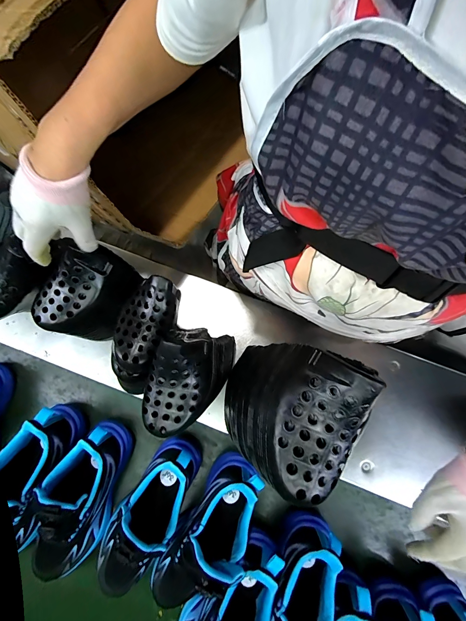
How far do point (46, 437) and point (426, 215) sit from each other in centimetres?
51.5

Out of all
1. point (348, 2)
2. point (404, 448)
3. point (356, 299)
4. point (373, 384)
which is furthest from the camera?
point (404, 448)

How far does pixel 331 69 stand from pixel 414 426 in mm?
572

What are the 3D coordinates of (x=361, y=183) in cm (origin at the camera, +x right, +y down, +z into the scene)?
(6.7, -6.6, 14.8)

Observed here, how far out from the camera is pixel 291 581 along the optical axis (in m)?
0.376

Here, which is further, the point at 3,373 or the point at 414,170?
the point at 3,373

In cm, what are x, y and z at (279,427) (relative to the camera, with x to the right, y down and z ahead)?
(4.6, 11.4, 27.8)

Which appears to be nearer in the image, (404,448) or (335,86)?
(335,86)

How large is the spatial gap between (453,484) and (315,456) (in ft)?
0.563

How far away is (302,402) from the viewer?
276 millimetres

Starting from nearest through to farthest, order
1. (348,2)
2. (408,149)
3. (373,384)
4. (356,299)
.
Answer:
(348,2)
(408,149)
(373,384)
(356,299)

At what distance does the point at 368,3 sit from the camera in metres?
0.107

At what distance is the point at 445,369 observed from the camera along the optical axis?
53.2 centimetres

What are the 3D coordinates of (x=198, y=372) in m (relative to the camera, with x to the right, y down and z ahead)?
(-0.040, 0.073, 0.335)

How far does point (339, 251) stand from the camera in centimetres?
26.8

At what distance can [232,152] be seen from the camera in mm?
623

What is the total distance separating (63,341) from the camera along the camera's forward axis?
1.685 ft

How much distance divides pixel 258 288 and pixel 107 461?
1.114ft

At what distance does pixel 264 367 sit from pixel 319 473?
0.127 m

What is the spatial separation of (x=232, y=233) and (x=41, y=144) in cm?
24.1

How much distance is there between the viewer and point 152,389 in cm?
33.0

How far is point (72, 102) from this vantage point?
260 mm

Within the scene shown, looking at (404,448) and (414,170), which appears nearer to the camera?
(414,170)
